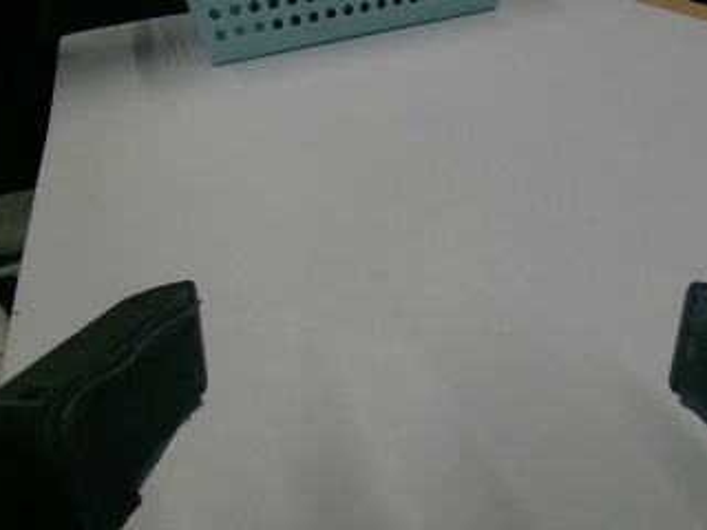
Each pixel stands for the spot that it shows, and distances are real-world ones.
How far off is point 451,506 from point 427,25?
396 millimetres

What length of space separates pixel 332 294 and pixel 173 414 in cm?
11.6

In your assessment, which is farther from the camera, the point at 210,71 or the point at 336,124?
the point at 210,71

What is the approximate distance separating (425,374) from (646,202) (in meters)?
0.143

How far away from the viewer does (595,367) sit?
0.156m

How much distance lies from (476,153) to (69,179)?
22.1cm

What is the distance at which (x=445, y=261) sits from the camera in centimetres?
20.0

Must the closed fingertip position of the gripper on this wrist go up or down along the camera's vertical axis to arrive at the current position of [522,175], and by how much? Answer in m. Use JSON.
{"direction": "up", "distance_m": 0.052}

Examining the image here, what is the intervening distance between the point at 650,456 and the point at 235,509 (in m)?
0.120

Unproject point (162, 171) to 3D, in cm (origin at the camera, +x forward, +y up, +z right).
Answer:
(27.2, 5.1, -10.3)

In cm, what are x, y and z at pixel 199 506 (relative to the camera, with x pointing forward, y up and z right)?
(13.9, -6.8, -4.3)

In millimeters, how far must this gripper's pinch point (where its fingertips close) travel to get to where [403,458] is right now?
60

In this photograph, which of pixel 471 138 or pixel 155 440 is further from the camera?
pixel 471 138

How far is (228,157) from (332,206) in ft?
0.260

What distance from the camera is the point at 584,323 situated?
0.169 meters

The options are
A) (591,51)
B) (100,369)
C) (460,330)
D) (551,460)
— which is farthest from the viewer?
(591,51)

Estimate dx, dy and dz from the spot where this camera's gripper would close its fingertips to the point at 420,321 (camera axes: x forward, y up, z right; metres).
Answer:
(0.068, -0.015, 0.006)

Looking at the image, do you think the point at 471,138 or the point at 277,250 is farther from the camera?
the point at 471,138

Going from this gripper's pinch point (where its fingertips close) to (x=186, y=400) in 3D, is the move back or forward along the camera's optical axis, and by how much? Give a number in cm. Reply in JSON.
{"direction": "back", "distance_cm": 2.9}

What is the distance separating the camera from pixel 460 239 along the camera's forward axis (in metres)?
0.209

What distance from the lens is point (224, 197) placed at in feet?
0.815

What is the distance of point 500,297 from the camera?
183mm

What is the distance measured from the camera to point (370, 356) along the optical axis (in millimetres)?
170

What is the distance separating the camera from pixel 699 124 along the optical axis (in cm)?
26.1

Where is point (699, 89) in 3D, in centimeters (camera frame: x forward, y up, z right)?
(29.3, 11.5, 22.6)

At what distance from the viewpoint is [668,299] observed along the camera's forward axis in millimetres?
173

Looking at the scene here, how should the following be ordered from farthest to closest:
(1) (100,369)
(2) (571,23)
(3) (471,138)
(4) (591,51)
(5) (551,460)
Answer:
(2) (571,23)
(4) (591,51)
(3) (471,138)
(5) (551,460)
(1) (100,369)
